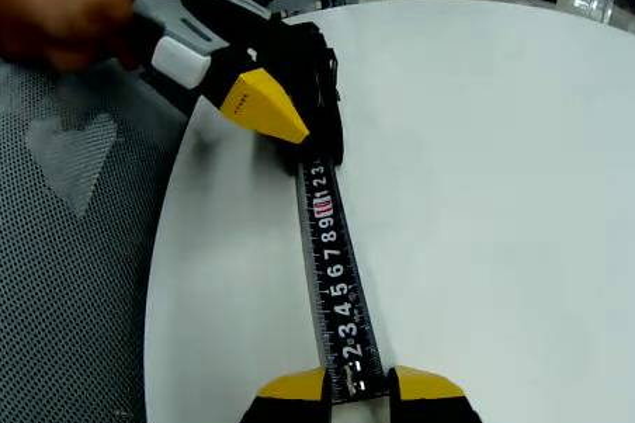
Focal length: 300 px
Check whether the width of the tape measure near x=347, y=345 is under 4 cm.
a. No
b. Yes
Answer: b.
